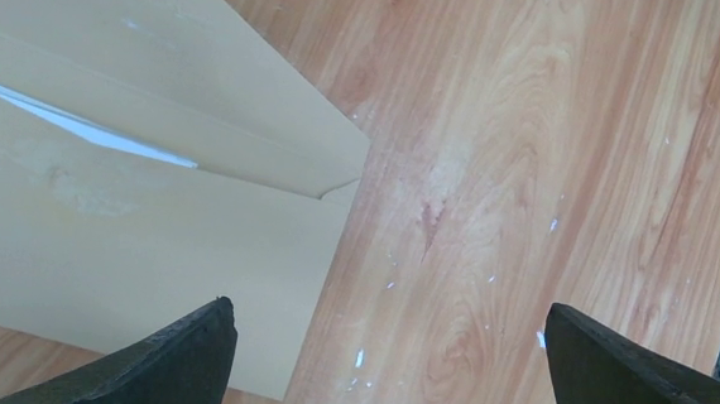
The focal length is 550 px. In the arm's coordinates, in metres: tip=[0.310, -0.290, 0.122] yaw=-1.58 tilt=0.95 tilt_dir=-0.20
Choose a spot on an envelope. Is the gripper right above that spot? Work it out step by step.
Envelope: pixel (44, 234)
Going straight down, the gripper lands at: (328, 295)
Gap right in the picture: about -0.118 m
Gap up in the picture: about 0.025 m
Picture right, in the arm's axes = (cos(yaw), sin(yaw)) = (cos(-1.58), sin(-1.58)) = (-0.009, -1.000)
Picture up, in the arm's axes = (-sin(yaw), cos(yaw)) = (1.000, -0.009)
Move = gap right * picture right + gap up * picture up = -0.118 * (-0.009, -1.000) + 0.025 * (1.000, -0.009) = (0.026, 0.118) m
New position = tip + move = (0.310, -0.290) + (0.026, 0.118) = (0.336, -0.172) m
Length of the move = sqrt(0.026^2 + 0.118^2) = 0.121 m
Lined up (within 0.02 m)? 0.121 >= 0.02, so no
